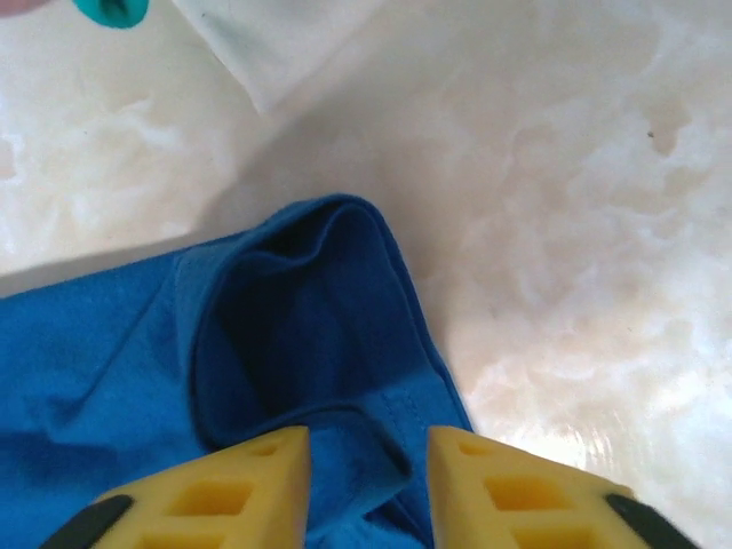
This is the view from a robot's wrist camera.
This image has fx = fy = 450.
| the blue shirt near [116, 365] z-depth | 12 centimetres. |
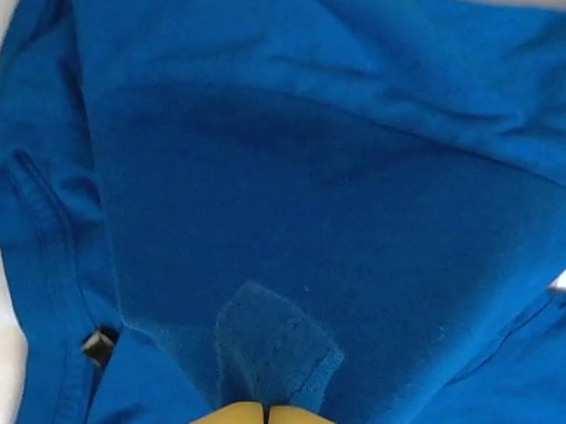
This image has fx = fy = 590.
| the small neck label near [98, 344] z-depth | 21 centimetres. |
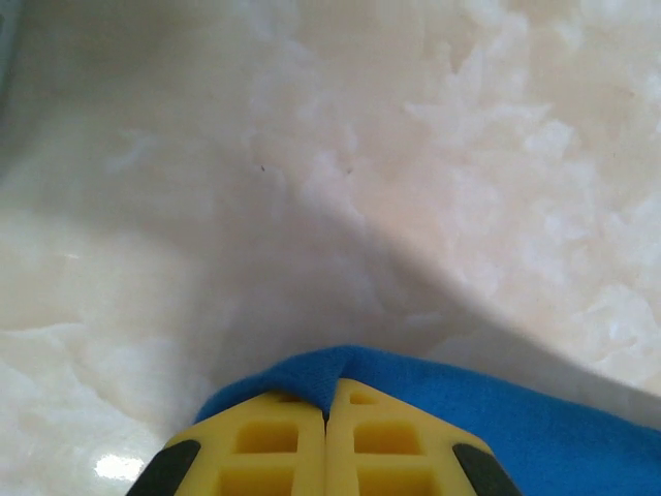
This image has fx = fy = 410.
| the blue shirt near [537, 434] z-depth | 16 centimetres. |
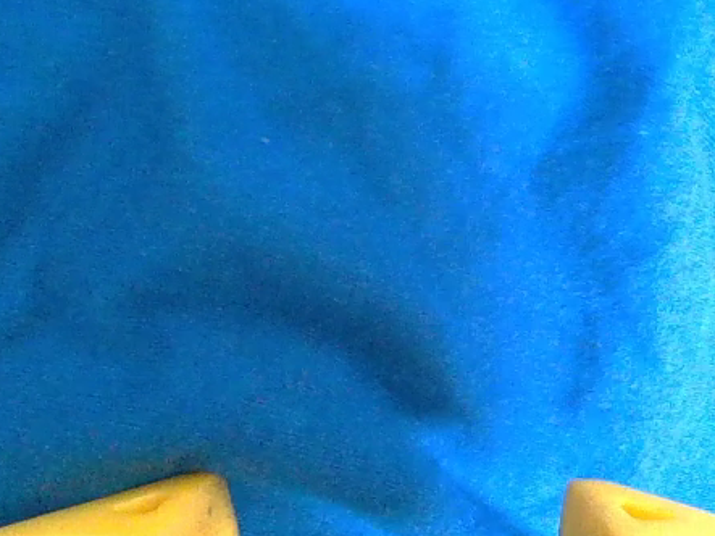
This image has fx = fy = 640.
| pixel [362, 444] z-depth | 10 centimetres. |
